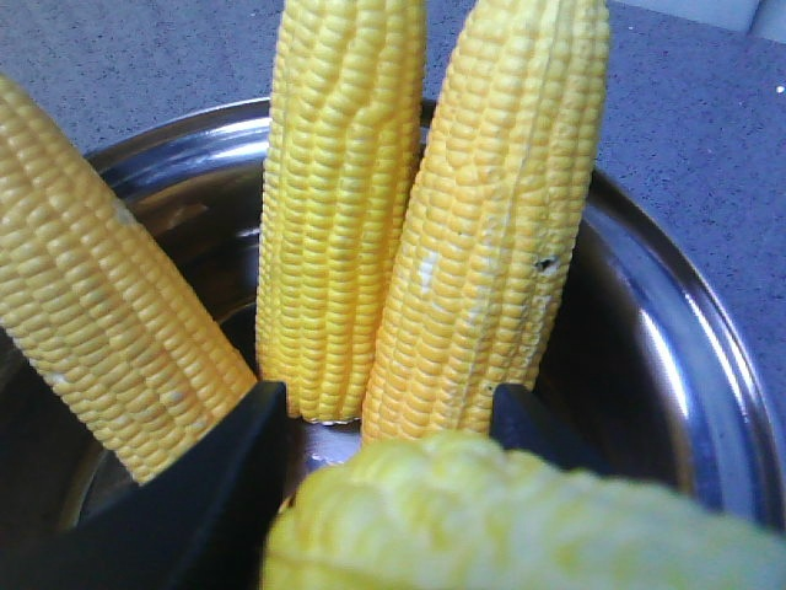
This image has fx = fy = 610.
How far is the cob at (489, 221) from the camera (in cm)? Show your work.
Actual span ≈ 4.8 cm
Edges: (409, 202), (574, 242)
Apparent span = √((574 - 409)² + (242 - 202)²) = 170 px
Distance from the camera = focal length · actual span / apparent span = 610 · 4.8 / 170 = 17.2 cm
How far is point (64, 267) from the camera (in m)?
0.17
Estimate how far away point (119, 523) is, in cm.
7.0
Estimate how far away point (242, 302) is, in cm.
25.4
